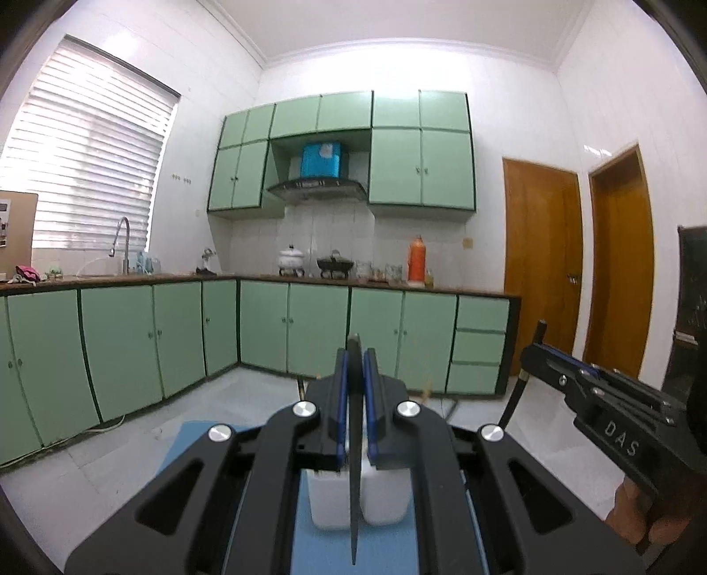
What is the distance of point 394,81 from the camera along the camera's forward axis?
220.4 centimetres

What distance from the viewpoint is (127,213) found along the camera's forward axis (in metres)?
1.372

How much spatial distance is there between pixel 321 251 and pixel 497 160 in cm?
187.2

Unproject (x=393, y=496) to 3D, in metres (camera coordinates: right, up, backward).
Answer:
(0.052, -0.278, -0.288)

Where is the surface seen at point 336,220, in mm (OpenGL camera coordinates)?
(-176, 647, -2425)

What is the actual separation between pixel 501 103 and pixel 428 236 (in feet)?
5.583

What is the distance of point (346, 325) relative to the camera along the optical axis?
1.886 meters

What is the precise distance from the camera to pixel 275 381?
1948 mm

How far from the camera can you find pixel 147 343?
3.809ft

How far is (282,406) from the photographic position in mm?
1565

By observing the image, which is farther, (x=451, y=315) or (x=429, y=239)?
(x=429, y=239)

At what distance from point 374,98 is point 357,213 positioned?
1.046 meters

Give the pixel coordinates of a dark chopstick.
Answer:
(353, 464)

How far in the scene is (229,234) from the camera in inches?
103.83

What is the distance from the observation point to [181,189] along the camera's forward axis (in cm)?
186.9

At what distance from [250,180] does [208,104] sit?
40.04 inches

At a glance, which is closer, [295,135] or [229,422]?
[229,422]

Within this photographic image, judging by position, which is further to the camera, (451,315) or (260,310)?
(260,310)
